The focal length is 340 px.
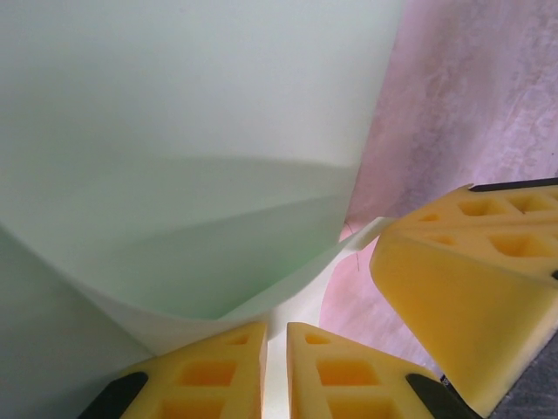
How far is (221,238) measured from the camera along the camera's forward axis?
72 mm

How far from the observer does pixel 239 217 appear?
0.073m

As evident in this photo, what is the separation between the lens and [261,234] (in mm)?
80

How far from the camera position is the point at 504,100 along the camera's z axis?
0.174 meters

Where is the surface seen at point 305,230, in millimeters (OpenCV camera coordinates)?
(9, 5, 91)

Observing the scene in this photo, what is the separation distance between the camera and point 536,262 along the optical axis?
64 millimetres

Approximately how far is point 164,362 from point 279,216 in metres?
0.040

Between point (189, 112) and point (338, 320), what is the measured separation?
3.82 inches

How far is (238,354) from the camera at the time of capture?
0.071 metres

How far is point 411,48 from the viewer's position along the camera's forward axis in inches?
3.79

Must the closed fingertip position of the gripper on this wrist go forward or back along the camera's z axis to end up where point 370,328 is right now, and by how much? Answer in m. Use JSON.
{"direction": "forward", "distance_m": 0.059}

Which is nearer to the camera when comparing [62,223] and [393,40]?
[62,223]

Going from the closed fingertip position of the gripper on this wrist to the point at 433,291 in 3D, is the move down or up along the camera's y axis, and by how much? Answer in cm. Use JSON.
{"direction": "up", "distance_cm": 1.7}

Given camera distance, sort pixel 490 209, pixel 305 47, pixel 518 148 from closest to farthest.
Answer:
1. pixel 305 47
2. pixel 490 209
3. pixel 518 148

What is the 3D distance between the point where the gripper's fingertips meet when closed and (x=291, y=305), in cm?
0.9

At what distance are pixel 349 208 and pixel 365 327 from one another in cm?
7.0

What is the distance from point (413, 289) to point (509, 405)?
2.8cm

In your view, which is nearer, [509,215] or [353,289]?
[509,215]

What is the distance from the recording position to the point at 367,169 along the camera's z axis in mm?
103

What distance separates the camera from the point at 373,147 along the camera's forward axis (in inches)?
3.96

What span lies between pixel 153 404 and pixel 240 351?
21mm

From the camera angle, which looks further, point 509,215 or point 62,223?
point 509,215

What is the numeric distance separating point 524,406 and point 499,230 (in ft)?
0.114

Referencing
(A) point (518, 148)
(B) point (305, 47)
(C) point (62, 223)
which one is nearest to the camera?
(C) point (62, 223)

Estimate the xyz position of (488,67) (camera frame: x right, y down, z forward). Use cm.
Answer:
(9.0, -6.1, 14.2)

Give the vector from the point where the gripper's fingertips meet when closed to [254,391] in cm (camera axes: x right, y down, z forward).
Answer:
(-0.4, -0.3, -3.4)

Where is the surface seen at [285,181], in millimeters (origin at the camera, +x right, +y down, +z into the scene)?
(3, -7, 79)
